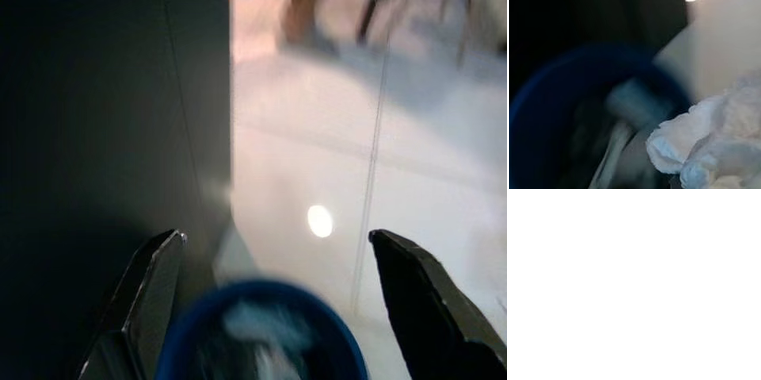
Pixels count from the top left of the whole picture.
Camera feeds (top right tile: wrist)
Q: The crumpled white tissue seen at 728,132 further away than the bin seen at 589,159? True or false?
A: false
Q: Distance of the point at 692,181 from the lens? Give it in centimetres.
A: 8cm
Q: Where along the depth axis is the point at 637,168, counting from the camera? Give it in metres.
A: 0.54m
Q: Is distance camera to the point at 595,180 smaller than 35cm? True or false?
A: false
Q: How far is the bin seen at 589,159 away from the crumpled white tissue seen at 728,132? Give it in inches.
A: 19in
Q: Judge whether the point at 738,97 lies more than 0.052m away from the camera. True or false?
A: true
